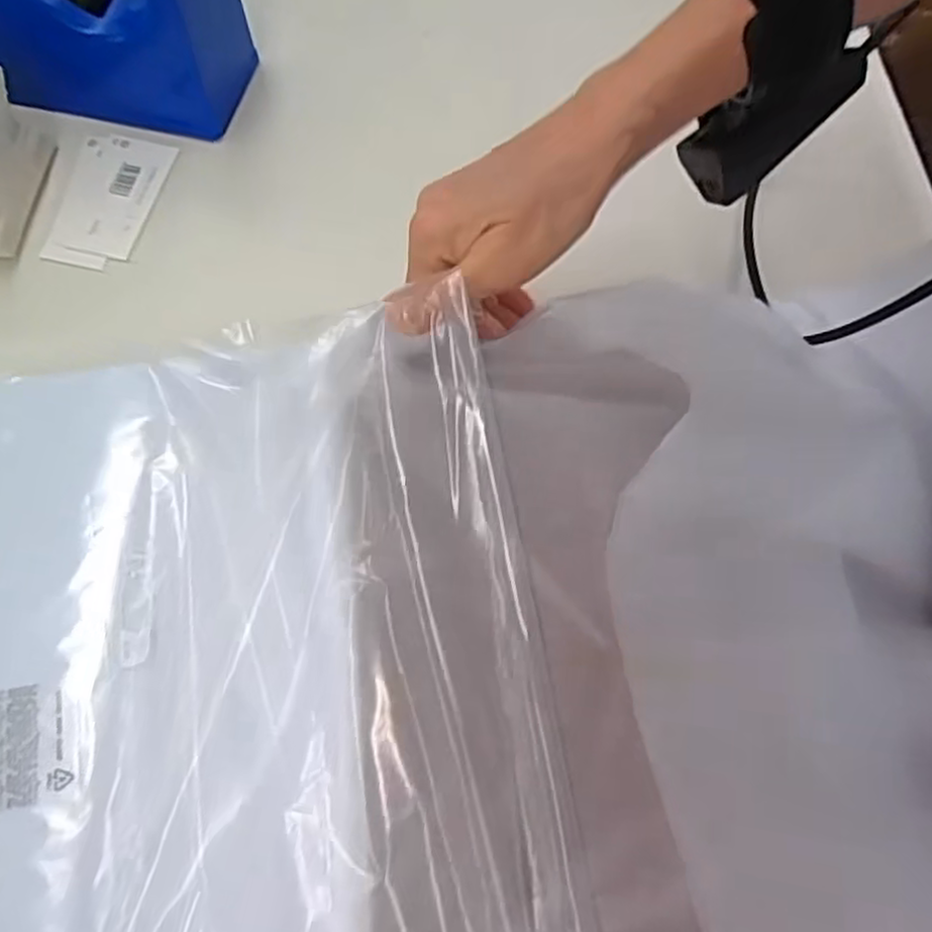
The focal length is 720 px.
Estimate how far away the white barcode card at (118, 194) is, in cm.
42.4
